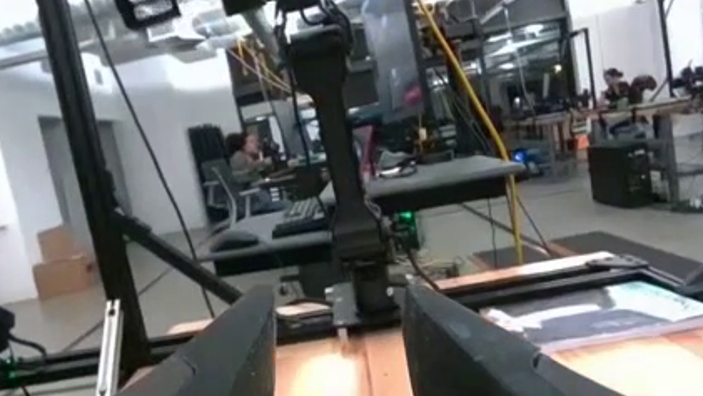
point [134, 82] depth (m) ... 5.47
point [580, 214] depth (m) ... 5.05
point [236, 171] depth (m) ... 5.14
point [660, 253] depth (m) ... 3.65
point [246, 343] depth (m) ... 0.08
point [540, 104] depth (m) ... 6.04
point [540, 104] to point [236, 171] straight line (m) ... 3.32
